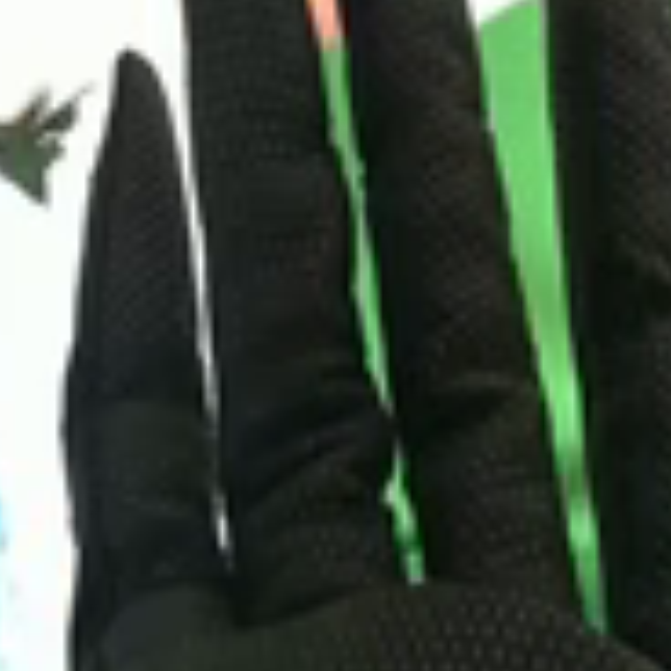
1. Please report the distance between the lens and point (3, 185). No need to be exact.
27 cm
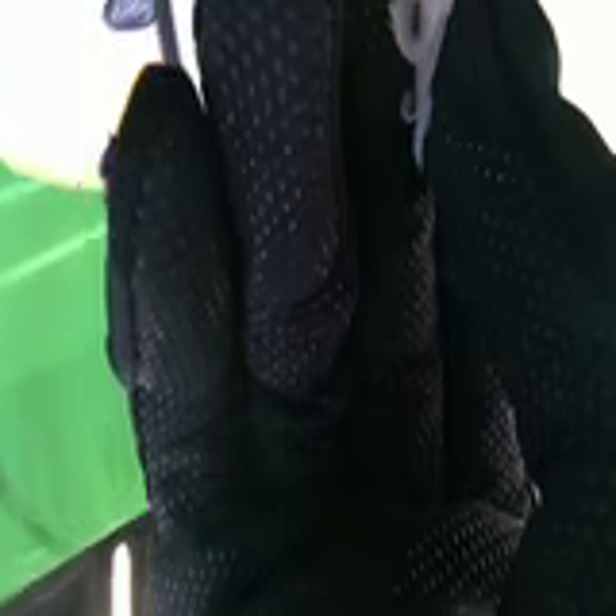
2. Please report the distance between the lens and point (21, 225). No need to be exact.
127 cm
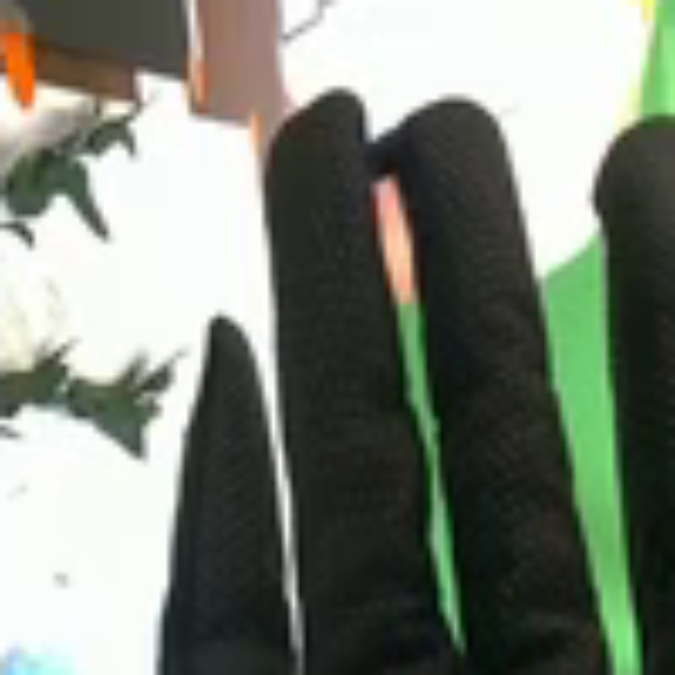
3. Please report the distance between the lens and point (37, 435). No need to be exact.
25 cm
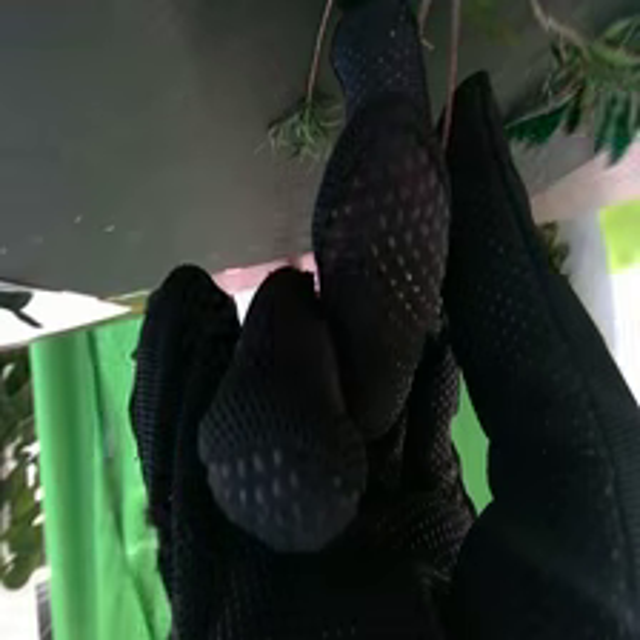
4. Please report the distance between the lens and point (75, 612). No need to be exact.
129 cm
